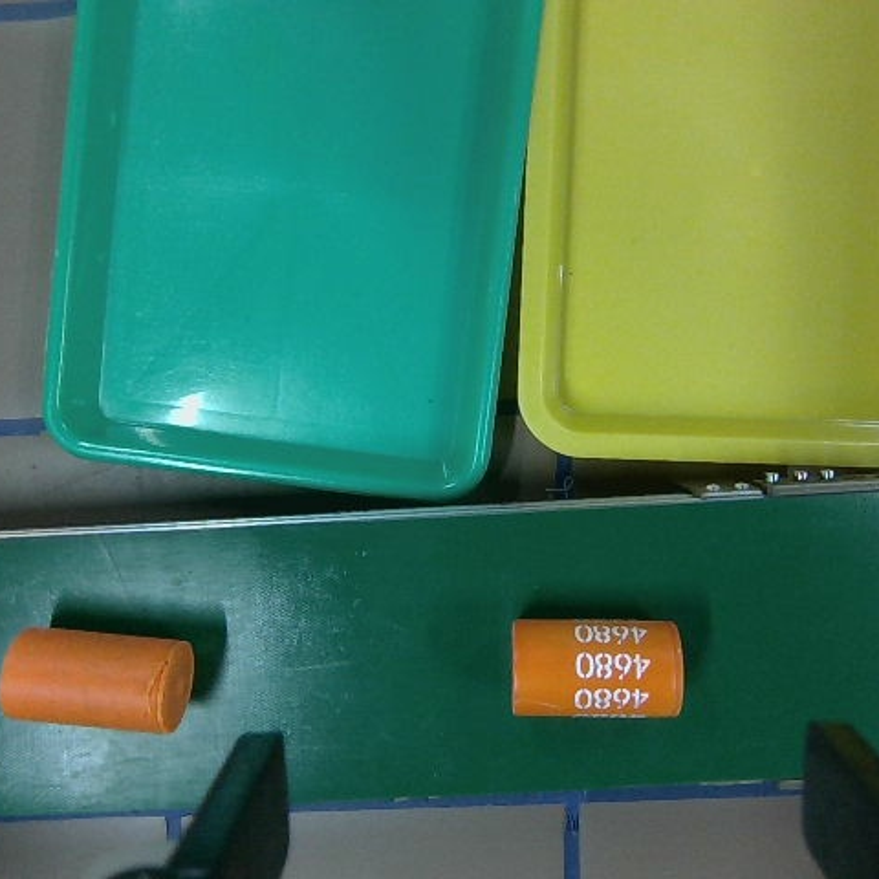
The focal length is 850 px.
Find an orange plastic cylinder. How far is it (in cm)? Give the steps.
Location: (575, 667)
Edge pixels: (513, 668), (683, 668)
Span in pixels = 683 − 513 = 170 px
Real span ≈ 8.2 cm
Depth = focal length × real span ÷ span in pixels = 850 × 8.2 ÷ 170 = 41.0 cm
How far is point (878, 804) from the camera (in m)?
0.118
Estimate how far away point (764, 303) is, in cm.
48.8
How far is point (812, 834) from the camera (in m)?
0.142
